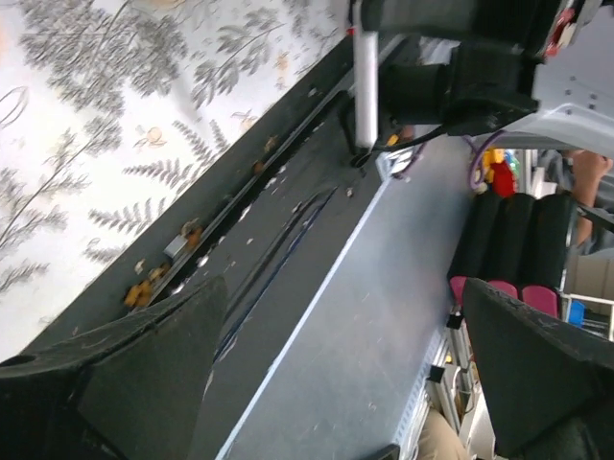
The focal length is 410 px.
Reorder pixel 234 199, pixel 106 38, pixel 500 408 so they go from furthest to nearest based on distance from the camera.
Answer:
1. pixel 234 199
2. pixel 106 38
3. pixel 500 408

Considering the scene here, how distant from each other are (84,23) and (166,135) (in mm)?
66

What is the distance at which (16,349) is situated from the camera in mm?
201

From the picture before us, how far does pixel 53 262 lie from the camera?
210mm

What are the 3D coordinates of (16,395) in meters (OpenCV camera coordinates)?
(-0.039, 0.022, 0.059)

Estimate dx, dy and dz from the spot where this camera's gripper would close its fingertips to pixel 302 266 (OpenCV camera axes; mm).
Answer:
(-16, 12, 218)

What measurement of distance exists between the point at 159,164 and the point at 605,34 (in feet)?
2.130

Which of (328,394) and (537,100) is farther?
(328,394)

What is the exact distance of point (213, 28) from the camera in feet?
0.882

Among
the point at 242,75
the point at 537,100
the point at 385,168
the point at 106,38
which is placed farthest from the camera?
the point at 385,168

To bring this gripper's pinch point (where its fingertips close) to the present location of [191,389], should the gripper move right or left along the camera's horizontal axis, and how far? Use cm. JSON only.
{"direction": "left", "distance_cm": 4.5}

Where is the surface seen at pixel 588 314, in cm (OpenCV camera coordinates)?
(276.6, 83.5, 375.8)

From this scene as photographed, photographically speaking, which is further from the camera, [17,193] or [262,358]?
[262,358]

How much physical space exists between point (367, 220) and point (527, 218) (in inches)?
15.90

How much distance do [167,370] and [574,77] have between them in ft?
1.402

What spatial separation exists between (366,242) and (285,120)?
170 mm

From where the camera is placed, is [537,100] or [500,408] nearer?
[500,408]

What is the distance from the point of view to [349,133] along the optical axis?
39.7 centimetres

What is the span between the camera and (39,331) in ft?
0.684

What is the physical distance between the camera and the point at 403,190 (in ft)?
1.717

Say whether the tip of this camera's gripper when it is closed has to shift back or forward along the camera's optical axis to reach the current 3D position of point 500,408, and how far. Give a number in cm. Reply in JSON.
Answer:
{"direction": "back", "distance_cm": 4.2}

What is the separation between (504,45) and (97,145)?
0.206 m

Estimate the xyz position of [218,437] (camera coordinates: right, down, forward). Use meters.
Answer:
(-0.064, 0.151, 0.304)

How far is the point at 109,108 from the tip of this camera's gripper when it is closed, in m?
0.160

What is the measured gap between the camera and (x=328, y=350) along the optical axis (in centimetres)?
41.7

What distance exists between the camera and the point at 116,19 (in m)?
0.222

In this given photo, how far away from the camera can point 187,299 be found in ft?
0.386
